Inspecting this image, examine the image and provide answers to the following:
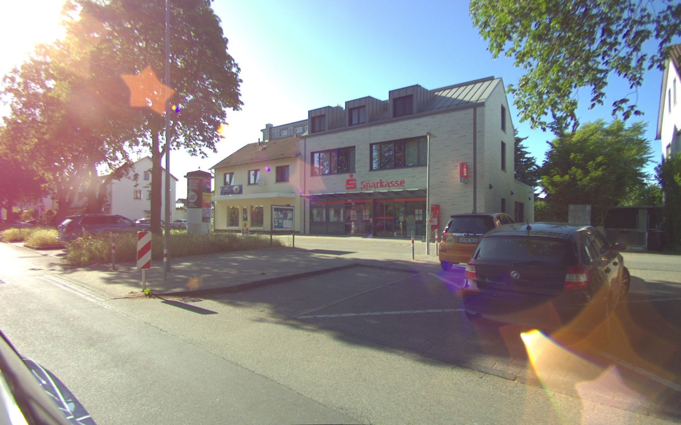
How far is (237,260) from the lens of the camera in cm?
1286

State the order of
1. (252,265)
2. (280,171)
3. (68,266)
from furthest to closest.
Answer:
(280,171), (68,266), (252,265)

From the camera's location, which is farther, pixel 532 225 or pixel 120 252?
pixel 120 252

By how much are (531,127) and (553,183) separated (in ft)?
29.1

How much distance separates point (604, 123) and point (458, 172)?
13.9m

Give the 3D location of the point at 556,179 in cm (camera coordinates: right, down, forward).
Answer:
(1070, -149, 1711)

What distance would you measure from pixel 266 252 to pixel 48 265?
7874 mm

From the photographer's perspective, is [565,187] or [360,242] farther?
[360,242]

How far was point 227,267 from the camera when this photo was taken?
10902 mm

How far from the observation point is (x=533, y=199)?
108 feet

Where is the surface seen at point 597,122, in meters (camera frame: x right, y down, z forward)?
(19.06, -6.32, 25.73)

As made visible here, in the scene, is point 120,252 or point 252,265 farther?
point 120,252

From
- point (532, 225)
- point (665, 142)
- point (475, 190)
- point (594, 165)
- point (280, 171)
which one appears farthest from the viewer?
point (280, 171)

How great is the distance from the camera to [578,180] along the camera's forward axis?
16676 millimetres

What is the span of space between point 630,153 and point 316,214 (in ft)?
67.5

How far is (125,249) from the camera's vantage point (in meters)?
12.5

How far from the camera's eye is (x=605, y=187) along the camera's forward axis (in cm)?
1623

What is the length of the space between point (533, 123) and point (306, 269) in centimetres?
763

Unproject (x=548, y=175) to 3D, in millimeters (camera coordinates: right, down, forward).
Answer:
(10990, -1811, 18192)

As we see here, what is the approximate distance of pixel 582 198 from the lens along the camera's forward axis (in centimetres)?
1706

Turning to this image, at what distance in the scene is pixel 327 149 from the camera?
1021 inches

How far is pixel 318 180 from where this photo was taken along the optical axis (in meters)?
26.4

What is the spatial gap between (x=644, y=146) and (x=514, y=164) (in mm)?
8314
